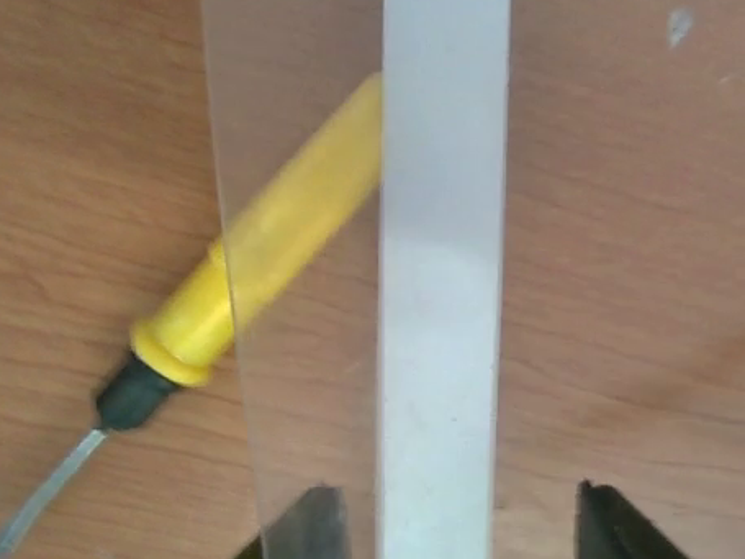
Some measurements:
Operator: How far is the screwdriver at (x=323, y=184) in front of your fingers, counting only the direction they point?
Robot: 5.1 centimetres
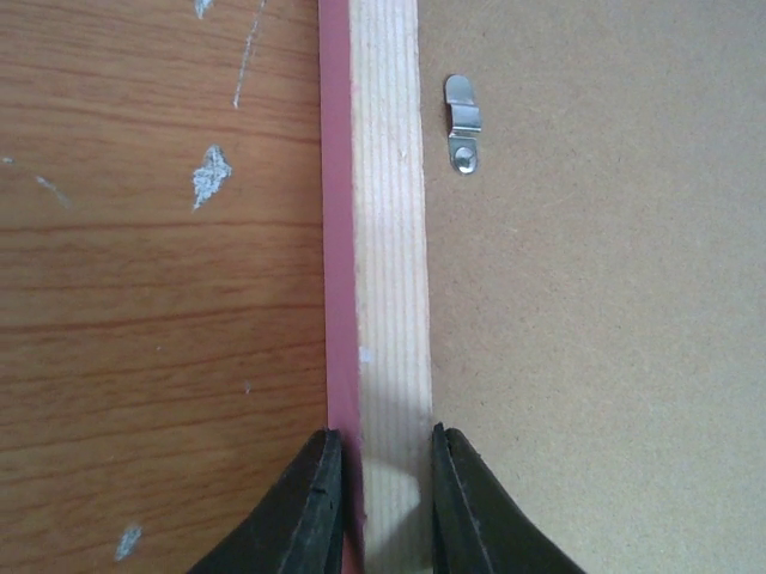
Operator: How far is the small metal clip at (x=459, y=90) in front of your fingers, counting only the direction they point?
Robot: 5.8 centimetres
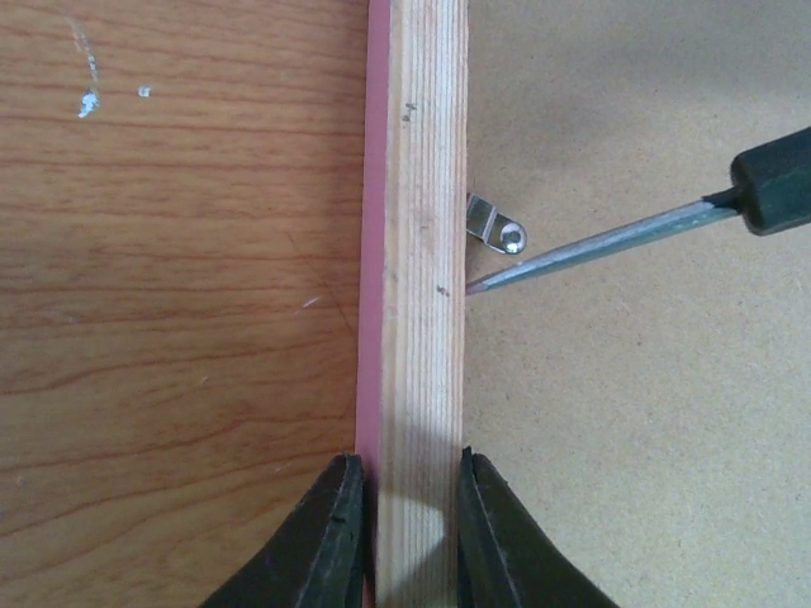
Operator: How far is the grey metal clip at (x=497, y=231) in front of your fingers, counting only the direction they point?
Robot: 3.0 centimetres
